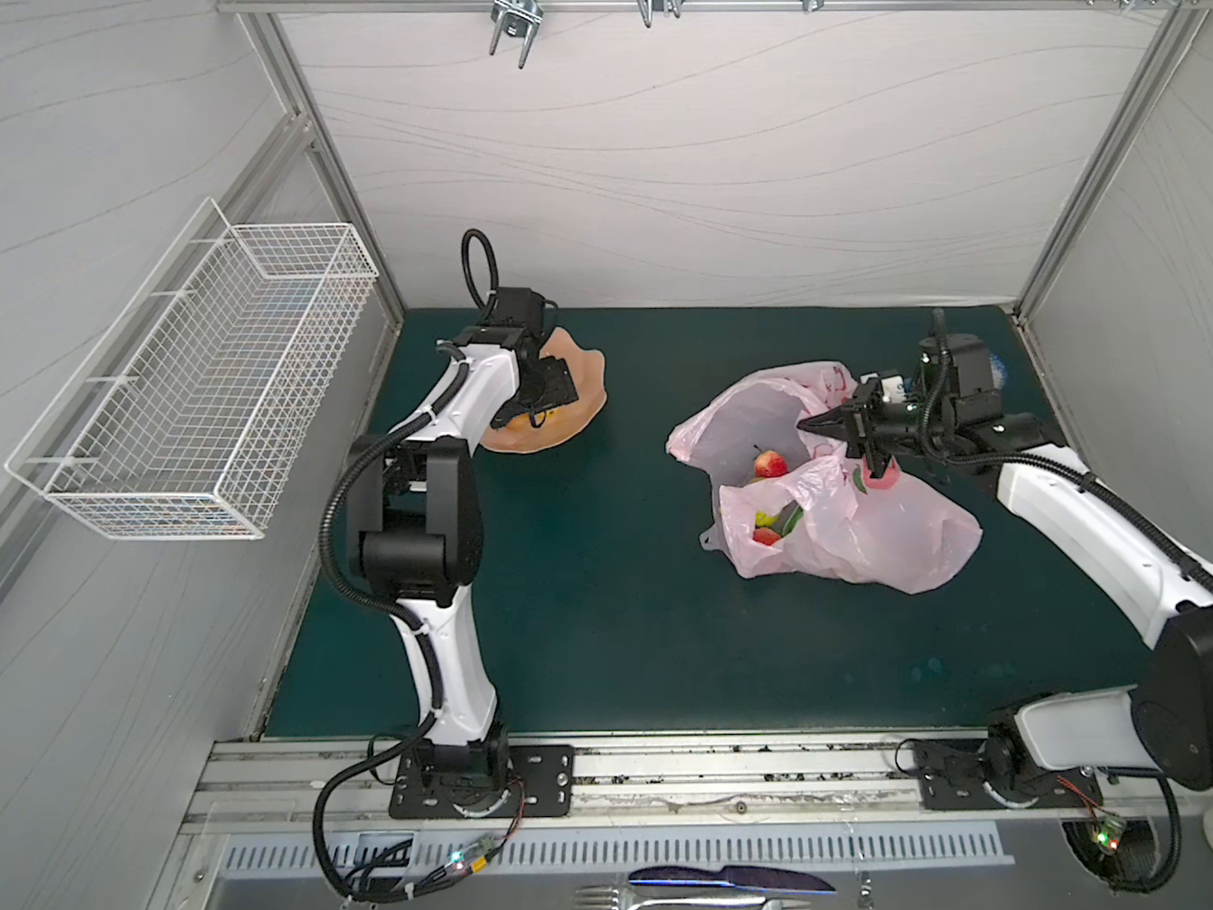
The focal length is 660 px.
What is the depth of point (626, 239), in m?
1.143
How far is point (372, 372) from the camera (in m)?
1.197
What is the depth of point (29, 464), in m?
0.560
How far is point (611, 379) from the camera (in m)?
1.077
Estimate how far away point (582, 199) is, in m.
1.099
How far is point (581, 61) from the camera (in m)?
0.917
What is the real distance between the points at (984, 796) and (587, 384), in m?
0.762
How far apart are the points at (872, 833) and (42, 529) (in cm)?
84.2
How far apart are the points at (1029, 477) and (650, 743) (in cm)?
53.1
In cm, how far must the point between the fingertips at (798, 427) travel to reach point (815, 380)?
9.1
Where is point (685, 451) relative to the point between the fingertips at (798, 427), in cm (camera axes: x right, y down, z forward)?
-13.8, 3.8, 7.3
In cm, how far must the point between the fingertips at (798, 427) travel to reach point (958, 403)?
20.7
